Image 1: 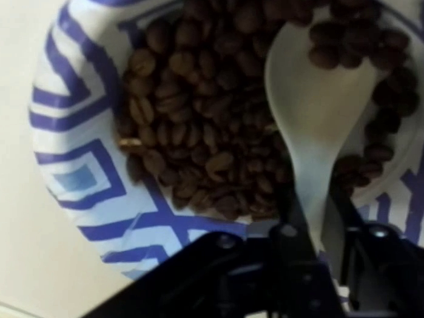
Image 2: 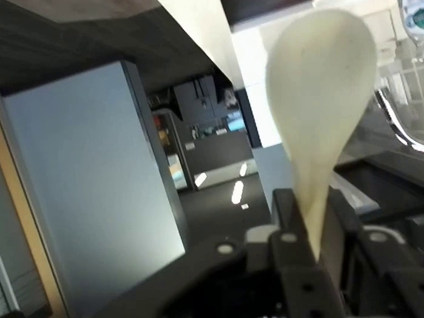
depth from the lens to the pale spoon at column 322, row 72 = 15.3 centimetres
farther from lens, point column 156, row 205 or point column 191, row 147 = Point column 191, row 147
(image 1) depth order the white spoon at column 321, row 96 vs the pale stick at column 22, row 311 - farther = The pale stick
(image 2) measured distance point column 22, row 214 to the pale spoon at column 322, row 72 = 566.0 centimetres
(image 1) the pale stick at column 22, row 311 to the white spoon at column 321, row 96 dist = 23.1 centimetres
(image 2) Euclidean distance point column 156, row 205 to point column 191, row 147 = 187.8 centimetres
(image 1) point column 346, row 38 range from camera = 13.8 centimetres
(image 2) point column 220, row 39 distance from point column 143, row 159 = 440.3 centimetres
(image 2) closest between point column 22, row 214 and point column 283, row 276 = Point column 283, row 276
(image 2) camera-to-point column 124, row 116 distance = 537.7 centimetres
